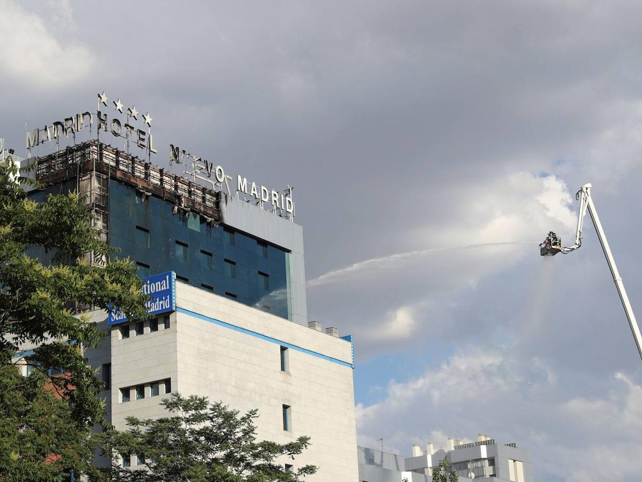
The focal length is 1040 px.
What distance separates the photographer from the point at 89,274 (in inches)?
1503

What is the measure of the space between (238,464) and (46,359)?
3382cm

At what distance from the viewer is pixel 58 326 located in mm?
36988

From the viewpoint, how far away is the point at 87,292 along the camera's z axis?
38111mm

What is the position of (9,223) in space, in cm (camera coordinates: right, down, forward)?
(-1126, -63, 3771)

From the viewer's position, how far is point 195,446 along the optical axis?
230ft

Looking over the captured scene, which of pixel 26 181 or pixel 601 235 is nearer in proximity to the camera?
pixel 26 181

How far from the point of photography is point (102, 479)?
68905 mm

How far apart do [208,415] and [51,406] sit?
11.4 metres

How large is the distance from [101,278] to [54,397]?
105 feet

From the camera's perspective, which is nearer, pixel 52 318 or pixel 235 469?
pixel 52 318

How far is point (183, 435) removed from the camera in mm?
70894

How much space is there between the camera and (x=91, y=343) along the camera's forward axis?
129 feet

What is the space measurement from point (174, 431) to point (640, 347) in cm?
3119

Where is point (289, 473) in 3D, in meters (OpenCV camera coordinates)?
(-2.20, 16.06, 72.07)

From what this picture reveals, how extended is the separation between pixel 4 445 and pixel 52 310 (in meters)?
5.21

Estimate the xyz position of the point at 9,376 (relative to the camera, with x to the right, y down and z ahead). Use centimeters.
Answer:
(-1716, 744, 5747)

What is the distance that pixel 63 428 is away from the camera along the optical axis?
64.9 meters

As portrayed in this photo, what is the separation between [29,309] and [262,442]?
3742 cm

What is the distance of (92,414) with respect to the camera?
40206mm

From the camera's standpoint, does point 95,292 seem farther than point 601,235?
No
